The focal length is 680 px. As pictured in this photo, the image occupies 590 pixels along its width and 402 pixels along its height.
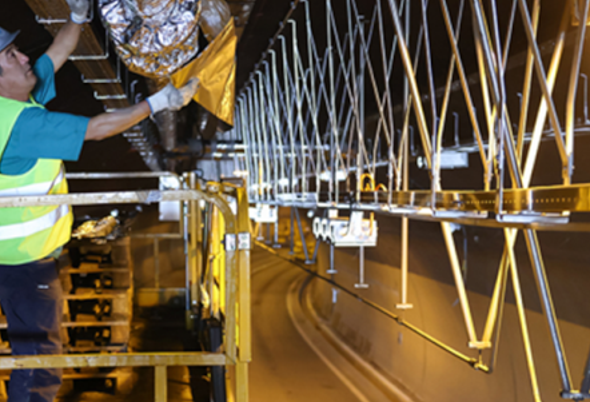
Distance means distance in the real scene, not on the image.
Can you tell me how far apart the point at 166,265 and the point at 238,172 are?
4334mm

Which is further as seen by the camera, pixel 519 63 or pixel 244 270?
pixel 519 63

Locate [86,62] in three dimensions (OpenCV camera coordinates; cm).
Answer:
(-218, -145, 702)

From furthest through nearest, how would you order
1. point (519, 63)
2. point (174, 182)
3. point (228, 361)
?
point (174, 182)
point (519, 63)
point (228, 361)

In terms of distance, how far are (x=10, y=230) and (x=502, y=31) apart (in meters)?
5.08

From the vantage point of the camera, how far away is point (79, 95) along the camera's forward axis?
36.8ft

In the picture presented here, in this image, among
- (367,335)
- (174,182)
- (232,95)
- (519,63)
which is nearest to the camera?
(232,95)

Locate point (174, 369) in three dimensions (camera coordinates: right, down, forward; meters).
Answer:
(-1.08, 1.50, 6.10)

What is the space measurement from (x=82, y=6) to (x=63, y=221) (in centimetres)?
146

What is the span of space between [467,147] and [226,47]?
11.0 ft

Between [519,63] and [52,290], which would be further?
[519,63]

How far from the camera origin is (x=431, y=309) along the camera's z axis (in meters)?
9.66

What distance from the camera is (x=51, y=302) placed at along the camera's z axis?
334cm

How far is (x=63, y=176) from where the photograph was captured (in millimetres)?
3506

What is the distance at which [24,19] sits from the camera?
679cm

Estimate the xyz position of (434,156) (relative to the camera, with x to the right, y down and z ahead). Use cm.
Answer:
(84, -27, 412)

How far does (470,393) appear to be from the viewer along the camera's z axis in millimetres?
8536

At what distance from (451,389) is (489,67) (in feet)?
21.4

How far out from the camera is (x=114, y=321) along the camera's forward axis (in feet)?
17.8

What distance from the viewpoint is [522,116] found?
396cm

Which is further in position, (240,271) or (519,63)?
(519,63)

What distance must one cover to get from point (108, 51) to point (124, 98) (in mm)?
1817

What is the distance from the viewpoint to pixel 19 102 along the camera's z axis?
3.10 meters
